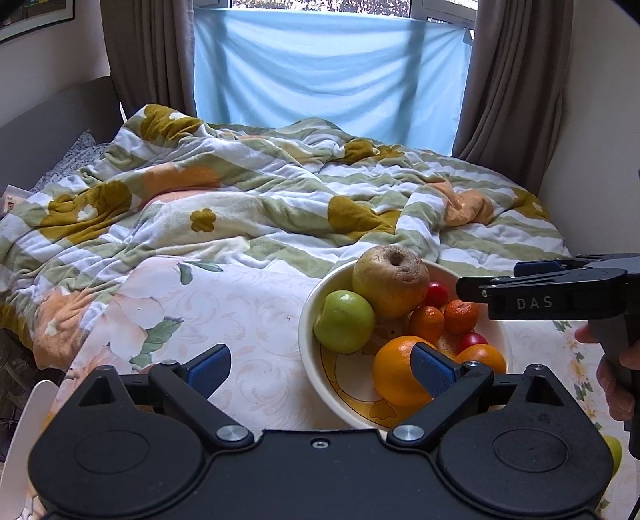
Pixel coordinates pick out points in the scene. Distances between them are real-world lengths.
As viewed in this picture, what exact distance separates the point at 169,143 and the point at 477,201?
3.214ft

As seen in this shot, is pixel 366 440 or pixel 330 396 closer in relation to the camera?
pixel 366 440

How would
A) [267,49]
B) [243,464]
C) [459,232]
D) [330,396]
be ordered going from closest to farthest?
[243,464] → [330,396] → [459,232] → [267,49]

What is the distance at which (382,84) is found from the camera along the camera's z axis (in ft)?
3.693

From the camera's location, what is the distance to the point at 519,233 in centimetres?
72.7

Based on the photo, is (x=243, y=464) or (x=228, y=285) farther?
(x=228, y=285)

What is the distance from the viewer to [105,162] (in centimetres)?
75.9

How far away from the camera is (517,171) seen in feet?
3.619

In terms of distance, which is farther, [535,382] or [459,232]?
[459,232]

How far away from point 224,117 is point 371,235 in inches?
47.14

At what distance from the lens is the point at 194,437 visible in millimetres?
57

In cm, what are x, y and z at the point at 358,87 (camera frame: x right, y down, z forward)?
(17.4, -88.0, 115.5)

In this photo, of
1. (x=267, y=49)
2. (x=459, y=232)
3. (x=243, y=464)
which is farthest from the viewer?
(x=267, y=49)

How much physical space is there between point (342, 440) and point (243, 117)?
157.1cm

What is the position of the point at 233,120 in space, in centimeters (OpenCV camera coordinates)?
(-44.4, -82.2, 133.2)

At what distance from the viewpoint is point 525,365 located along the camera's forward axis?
10.08 inches

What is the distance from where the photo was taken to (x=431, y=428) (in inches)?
2.46

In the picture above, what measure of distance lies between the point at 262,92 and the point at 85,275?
114.9 centimetres

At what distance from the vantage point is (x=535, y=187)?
105.6 cm

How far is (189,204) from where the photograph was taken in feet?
2.192

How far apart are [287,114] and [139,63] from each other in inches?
31.47

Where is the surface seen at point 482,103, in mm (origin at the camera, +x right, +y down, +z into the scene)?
(700, -761, 981)

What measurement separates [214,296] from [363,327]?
0.542 feet
